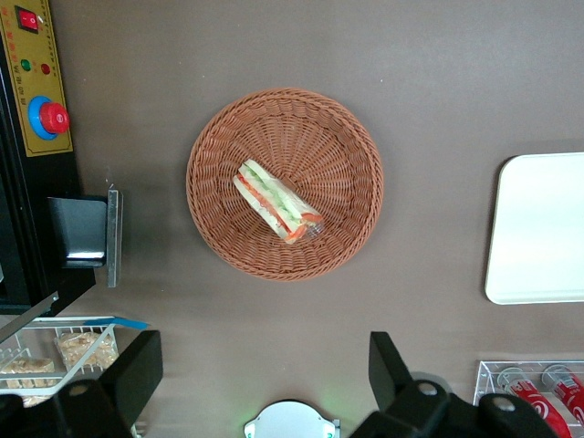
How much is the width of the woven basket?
29.1 cm.

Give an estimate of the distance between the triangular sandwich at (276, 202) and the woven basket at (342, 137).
14.4 cm.

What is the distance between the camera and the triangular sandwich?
48.9 cm.

